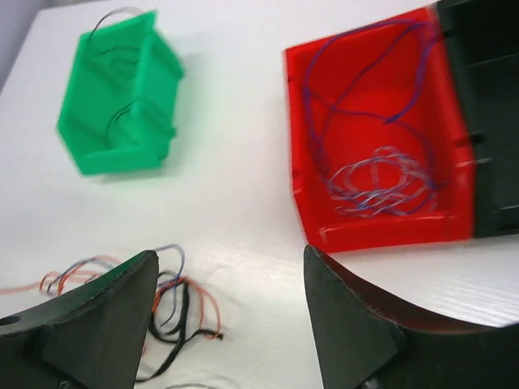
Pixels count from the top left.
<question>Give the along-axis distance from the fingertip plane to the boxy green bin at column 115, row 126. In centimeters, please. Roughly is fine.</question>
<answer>That'd be 31 centimeters.</answer>
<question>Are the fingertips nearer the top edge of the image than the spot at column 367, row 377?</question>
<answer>Yes.</answer>
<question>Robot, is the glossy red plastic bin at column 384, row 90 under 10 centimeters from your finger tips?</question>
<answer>No</answer>
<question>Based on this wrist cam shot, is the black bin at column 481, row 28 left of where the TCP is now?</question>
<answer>No</answer>
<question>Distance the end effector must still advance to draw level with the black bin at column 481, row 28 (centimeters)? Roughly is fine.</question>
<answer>Still 21 centimeters.</answer>
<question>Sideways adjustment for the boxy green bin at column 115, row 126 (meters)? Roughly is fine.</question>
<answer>0.17 meters to the left, approximately.</answer>
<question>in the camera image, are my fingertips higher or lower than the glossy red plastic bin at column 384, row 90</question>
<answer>The fingertips are lower in the camera image.</answer>
